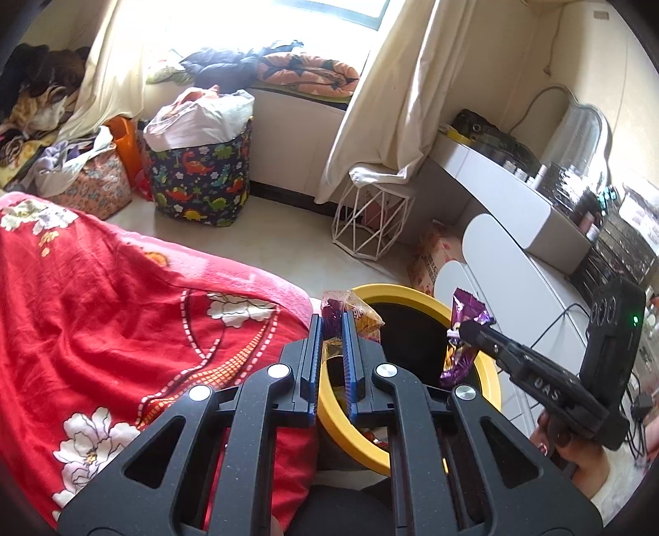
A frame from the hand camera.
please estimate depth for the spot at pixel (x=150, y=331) ~21.2 centimetres.
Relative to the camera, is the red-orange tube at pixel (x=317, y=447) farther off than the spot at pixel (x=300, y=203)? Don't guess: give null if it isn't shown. null
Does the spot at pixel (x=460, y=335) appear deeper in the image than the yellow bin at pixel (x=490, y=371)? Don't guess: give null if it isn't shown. No.
